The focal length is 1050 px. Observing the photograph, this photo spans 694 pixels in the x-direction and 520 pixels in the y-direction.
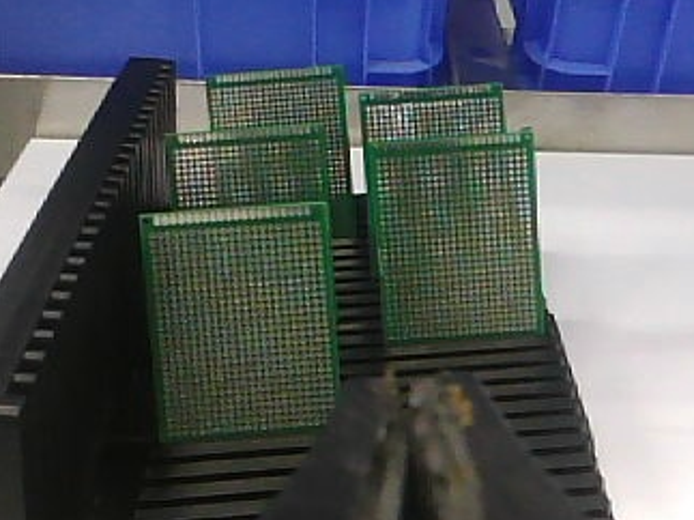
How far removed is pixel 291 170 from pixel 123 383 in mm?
99

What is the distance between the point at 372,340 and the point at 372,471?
0.960 feet

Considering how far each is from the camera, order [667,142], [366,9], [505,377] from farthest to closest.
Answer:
[667,142] → [366,9] → [505,377]

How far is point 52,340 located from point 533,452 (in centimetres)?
15.2

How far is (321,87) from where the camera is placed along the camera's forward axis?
453mm

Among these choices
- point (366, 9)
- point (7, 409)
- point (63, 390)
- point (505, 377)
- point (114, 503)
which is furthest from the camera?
point (366, 9)

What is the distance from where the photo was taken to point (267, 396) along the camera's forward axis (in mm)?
349

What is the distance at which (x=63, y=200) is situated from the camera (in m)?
0.340

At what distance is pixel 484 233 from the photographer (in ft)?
1.263

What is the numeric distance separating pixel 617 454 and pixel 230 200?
6.75 inches

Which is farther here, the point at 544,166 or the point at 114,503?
the point at 544,166

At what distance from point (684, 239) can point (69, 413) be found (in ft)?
1.122

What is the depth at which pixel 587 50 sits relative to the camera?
594mm

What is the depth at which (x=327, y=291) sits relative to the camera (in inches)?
13.46

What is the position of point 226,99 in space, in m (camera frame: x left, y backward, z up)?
(0.052, -0.455, 0.069)

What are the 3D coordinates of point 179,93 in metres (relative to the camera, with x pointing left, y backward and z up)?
(0.094, -0.592, 0.093)

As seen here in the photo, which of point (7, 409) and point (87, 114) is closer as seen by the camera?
point (7, 409)

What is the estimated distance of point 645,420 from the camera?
15.86 inches

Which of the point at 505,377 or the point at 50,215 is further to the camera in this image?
the point at 505,377

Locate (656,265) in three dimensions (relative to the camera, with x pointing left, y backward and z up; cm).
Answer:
(-15.0, -50.4, -0.3)

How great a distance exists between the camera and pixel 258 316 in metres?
0.345

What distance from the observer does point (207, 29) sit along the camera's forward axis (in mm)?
581
